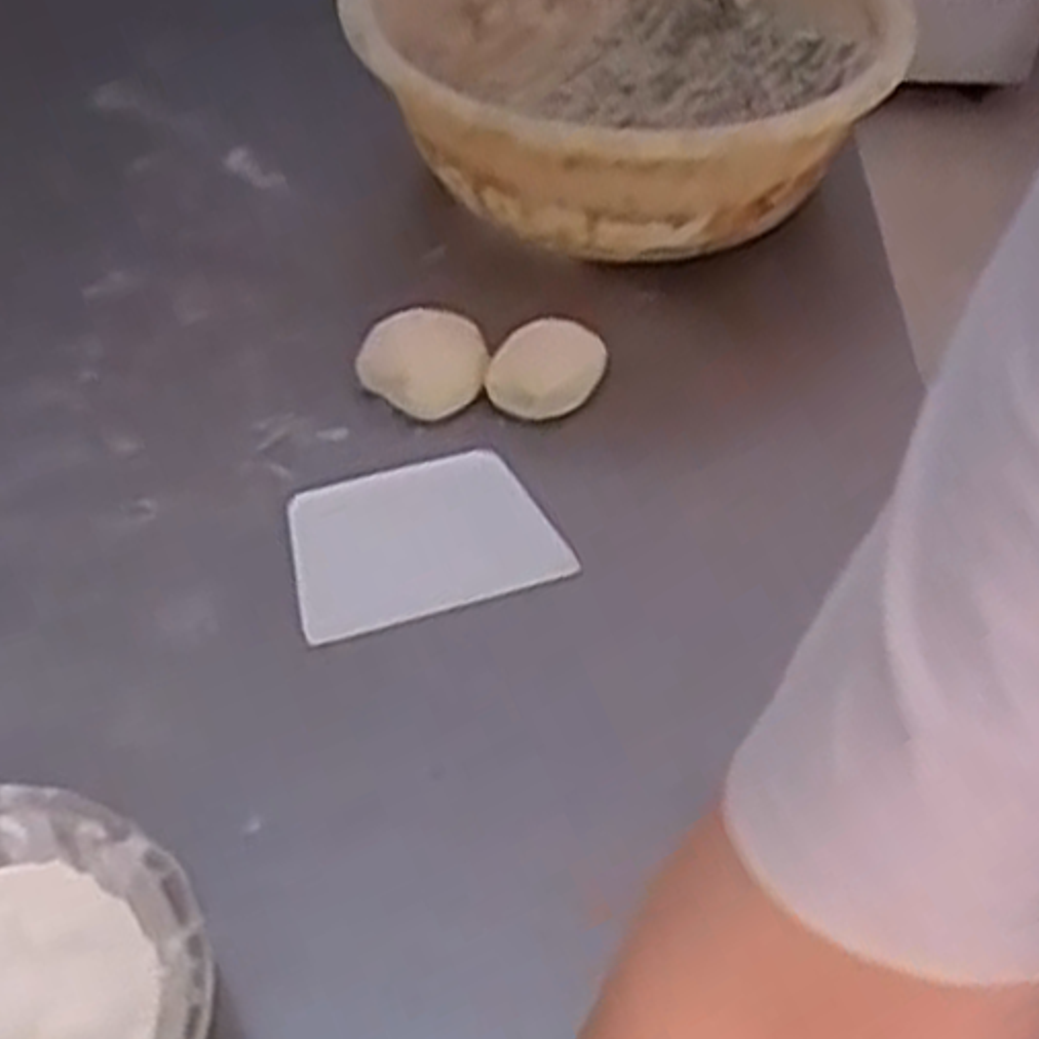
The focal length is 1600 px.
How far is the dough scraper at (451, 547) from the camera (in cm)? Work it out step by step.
Endpoints: (299, 619), (570, 547)
Physical size ≈ 14.0 cm
Apparent size = √((570 − 299)² + (619 − 547)²) = 280 px
Depth = focal length × physical size ÷ apparent size = 1600 × 14.0 ÷ 280 = 80.0 cm
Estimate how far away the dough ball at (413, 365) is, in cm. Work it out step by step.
Endpoints: (354, 366), (488, 365)
Physical size ≈ 7.2 cm
Apparent size = √((488 − 354)² + (366 − 365)²) = 134 px
Depth = focal length × physical size ÷ apparent size = 1600 × 7.2 ÷ 134 = 86.0 cm
